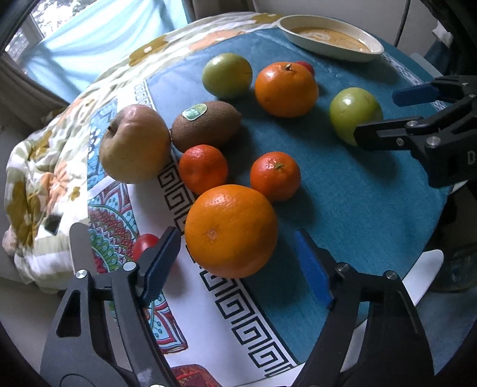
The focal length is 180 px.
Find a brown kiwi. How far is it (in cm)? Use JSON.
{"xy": [206, 125], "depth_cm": 14.0}
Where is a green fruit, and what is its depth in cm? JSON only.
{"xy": [227, 75], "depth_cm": 16.1}
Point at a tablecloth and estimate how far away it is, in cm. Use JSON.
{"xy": [373, 190], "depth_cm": 12.6}
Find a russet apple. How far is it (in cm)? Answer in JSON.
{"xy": [135, 144], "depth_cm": 12.1}
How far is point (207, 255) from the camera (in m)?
0.09
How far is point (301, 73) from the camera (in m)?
0.13
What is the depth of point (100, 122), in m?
0.24
